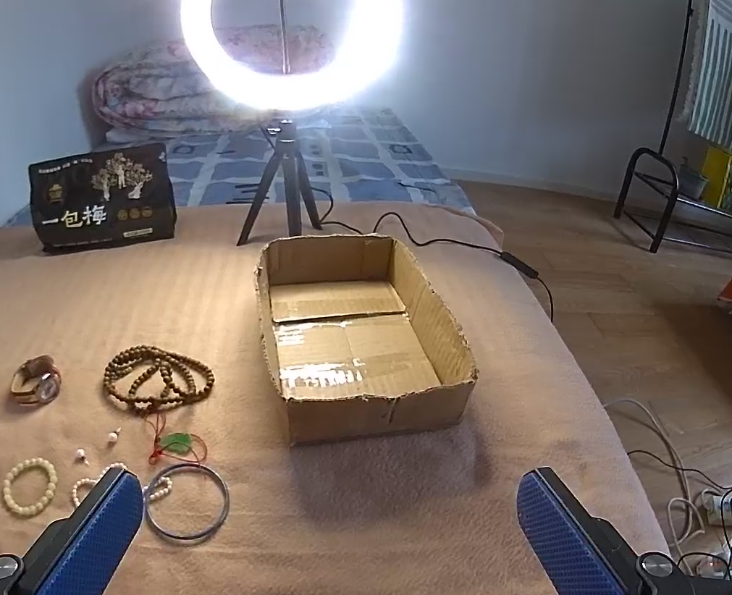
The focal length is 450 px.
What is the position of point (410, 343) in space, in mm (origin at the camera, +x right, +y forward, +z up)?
(48, 483, -50)

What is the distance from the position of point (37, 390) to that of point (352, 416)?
1.053ft

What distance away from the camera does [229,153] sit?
3.458ft

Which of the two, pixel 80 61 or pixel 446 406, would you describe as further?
pixel 80 61

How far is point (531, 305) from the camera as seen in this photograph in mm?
590

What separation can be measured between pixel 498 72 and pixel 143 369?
1830 mm

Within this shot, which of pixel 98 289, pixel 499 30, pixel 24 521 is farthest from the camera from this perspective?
pixel 499 30

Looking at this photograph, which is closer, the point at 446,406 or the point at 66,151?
the point at 446,406

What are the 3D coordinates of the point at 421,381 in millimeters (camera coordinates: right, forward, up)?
(55, 432, -81)

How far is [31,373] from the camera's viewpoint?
1.258 ft

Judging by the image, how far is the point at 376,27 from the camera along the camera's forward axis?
1.502 feet

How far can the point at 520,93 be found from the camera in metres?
1.747

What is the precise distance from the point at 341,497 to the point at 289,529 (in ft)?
0.164

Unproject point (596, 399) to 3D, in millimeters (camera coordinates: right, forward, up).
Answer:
(266, 451, -110)

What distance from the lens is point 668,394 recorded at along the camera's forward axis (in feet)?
3.050

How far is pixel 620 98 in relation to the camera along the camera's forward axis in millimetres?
1749

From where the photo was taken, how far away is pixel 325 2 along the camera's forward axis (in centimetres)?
139.6

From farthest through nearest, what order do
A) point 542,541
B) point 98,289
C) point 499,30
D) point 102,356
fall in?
point 499,30 > point 98,289 > point 102,356 > point 542,541

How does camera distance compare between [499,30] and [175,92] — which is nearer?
[175,92]

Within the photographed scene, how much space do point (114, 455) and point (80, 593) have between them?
0.325 metres

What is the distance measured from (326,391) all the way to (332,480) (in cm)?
9.3

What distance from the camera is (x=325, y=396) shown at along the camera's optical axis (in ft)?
1.331

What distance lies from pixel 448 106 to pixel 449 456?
5.654ft
